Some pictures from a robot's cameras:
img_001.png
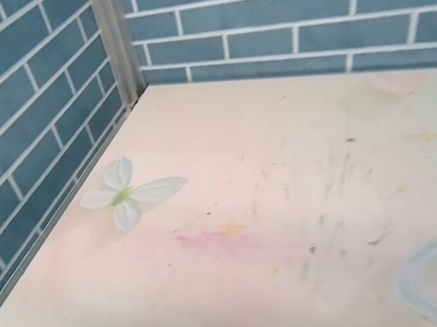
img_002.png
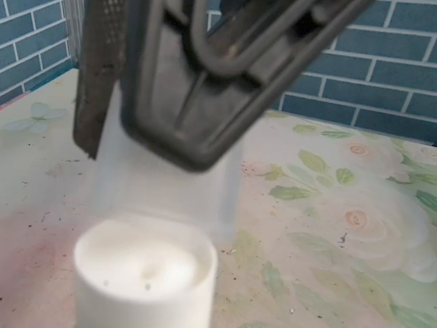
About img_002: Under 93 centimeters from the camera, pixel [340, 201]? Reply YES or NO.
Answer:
YES
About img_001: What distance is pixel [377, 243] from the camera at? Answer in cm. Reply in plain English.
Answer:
Around 31.7 centimeters.
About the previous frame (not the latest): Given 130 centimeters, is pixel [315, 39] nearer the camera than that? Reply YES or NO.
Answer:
YES
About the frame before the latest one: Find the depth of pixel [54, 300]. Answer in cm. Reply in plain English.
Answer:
Roughly 30.2 centimeters.
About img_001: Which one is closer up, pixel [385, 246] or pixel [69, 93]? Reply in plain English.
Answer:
Pixel [385, 246] is the nearer one.
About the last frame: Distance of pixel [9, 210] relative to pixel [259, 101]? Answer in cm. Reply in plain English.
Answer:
I'd say 44.4 centimeters.
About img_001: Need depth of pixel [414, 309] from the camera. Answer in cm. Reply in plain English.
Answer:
Roughly 27.6 centimeters.
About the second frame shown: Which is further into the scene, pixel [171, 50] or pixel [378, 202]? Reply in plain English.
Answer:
Pixel [378, 202] is the more distant one.
